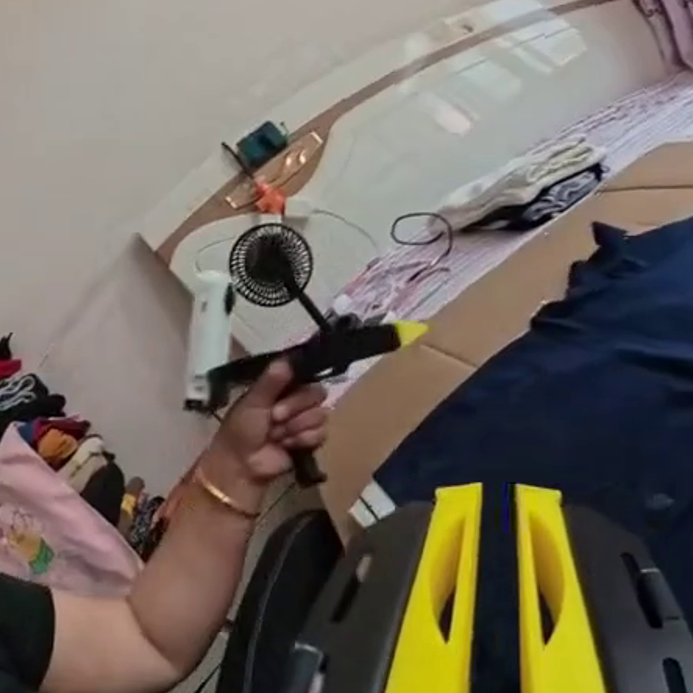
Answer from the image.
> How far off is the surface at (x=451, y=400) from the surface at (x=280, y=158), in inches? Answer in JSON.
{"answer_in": 48.9}
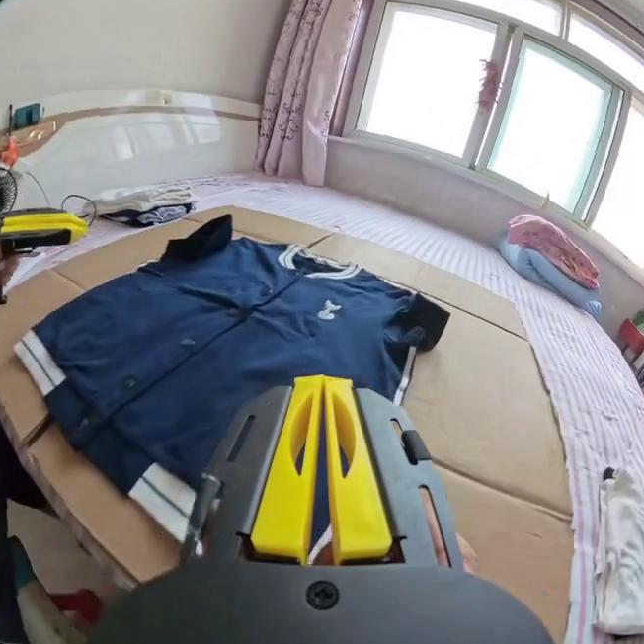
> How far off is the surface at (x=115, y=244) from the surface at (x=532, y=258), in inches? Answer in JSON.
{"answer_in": 84.2}
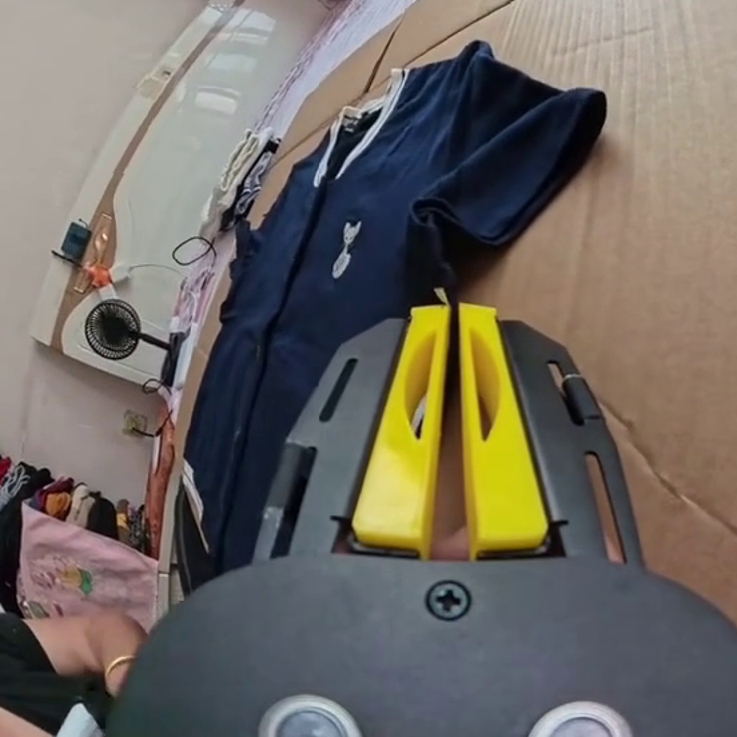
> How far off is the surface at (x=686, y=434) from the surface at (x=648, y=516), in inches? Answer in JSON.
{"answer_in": 1.4}
